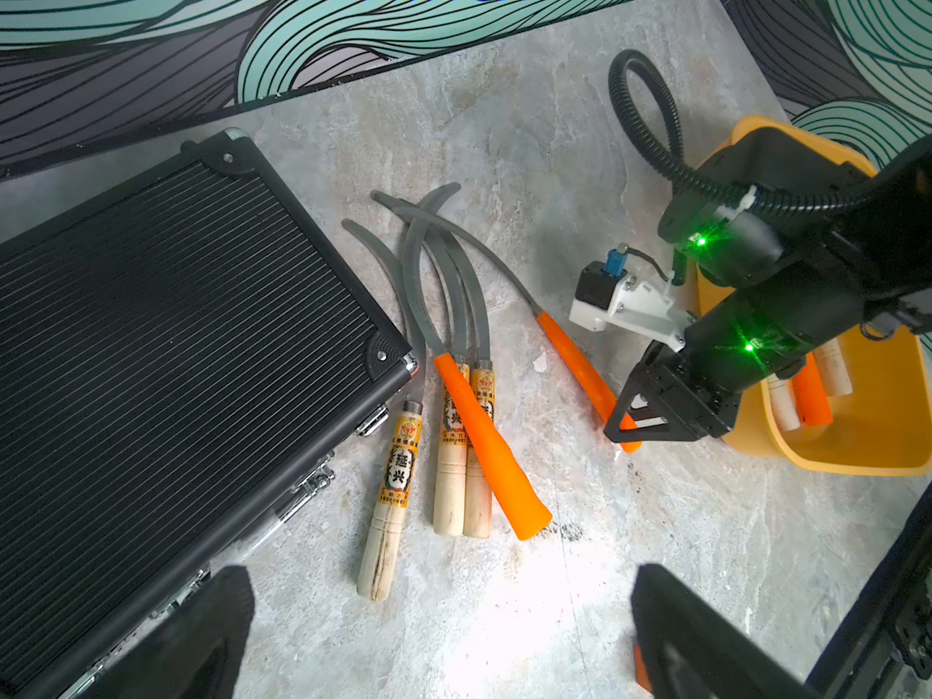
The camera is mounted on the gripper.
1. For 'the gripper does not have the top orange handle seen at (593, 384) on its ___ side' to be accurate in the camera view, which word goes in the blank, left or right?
left
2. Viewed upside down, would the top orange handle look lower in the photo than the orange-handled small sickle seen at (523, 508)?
yes
